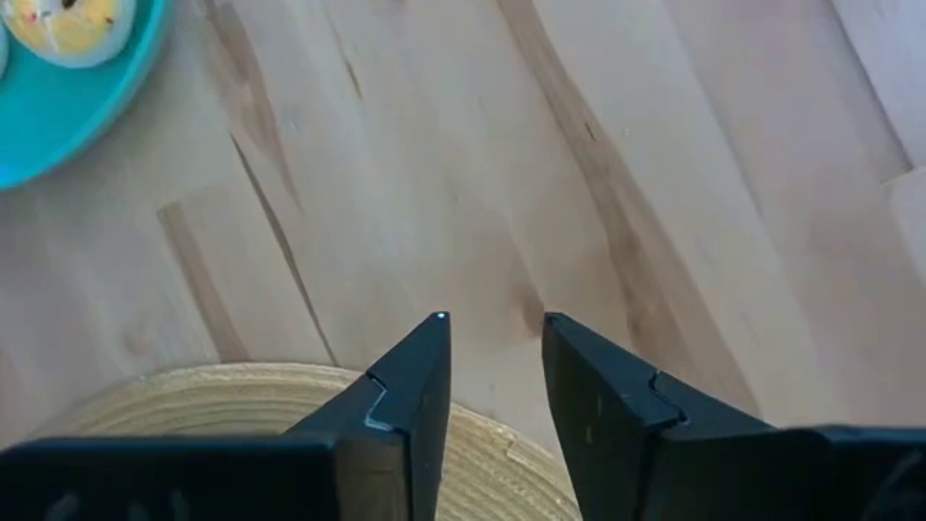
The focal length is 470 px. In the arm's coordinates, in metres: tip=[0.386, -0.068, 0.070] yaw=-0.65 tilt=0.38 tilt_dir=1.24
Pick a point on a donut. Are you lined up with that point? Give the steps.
Donut: at (75, 31)
Spot straight below the gripper: (510, 307)
Gap right in the picture ≈ -0.158 m
Gap up in the picture ≈ 0.102 m
Picture right, in the arm's axes = (cos(yaw), sin(yaw)) = (cos(-0.65), sin(-0.65)) = (0.796, -0.605)
Picture up, in the arm's axes = (-sin(yaw), cos(yaw)) = (0.605, 0.796)
Move = gap right × picture right + gap up × picture up = -0.158 × (0.796, -0.605) + 0.102 × (0.605, 0.796) = (-0.064, 0.177) m
Target = tip + move = (0.386, -0.068) + (-0.064, 0.177) = (0.322, 0.109) m
Length of the move = √((-0.064)² + 0.177²) = 0.188 m
Lined up (within 0.02 m)? 0.188 ≥ 0.02, so no
